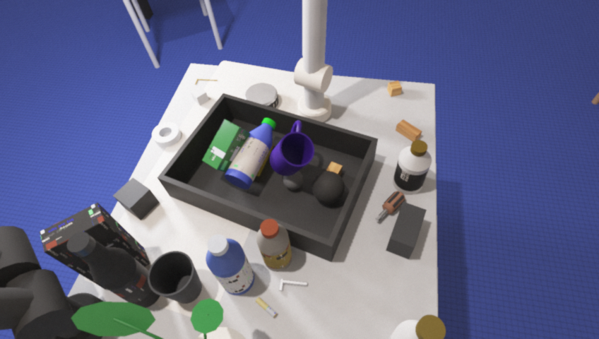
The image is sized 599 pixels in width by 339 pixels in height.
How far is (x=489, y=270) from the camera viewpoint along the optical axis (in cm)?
137.4

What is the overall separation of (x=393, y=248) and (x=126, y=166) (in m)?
1.46

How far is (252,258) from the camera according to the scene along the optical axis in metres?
0.72

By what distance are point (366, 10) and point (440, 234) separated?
153.3 cm

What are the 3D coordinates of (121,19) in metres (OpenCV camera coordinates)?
(-1.177, -0.990, 2.453)

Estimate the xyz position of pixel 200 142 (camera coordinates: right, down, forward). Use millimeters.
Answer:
(-224, -61, 839)

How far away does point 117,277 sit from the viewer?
0.57 metres

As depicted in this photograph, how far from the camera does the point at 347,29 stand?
224.6 cm

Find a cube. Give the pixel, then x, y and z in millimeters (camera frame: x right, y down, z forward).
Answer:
[136, 198], at (-329, 59, 752)

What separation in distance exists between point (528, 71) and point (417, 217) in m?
1.71

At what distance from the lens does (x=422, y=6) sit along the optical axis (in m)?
2.33

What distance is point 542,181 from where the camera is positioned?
1.57 metres

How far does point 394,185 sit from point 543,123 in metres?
1.37

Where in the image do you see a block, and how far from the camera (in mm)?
[406, 230], 674 mm

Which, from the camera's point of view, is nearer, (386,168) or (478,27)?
(386,168)

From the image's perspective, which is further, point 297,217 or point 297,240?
point 297,217

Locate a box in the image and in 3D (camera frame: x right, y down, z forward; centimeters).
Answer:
(225, 146), at (-14.8, -4.6, 74.5)

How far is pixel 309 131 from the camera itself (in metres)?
0.84

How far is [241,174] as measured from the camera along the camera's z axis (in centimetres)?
74.2

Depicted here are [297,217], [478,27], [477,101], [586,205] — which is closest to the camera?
[297,217]
